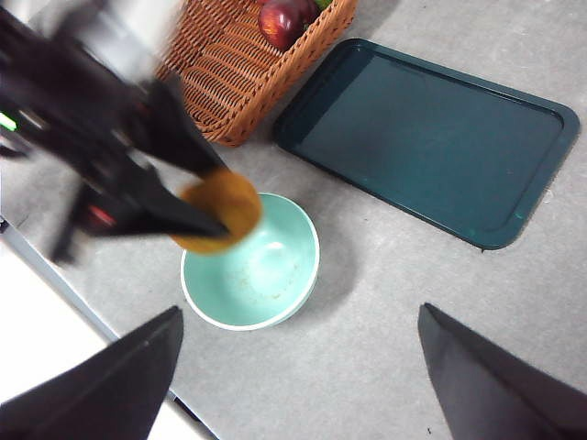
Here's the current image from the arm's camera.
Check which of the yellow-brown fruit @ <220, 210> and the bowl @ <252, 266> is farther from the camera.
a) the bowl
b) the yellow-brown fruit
a
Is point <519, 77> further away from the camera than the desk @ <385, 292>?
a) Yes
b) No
a
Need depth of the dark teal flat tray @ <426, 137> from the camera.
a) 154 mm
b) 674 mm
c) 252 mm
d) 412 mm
d
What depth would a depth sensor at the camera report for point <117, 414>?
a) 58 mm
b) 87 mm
b
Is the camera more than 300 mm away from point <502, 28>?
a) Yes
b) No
a
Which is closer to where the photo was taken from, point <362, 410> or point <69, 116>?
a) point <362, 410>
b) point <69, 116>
b
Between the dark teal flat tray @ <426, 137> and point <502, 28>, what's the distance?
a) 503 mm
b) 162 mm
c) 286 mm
b
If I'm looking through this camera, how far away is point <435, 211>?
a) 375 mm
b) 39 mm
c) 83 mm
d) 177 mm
a
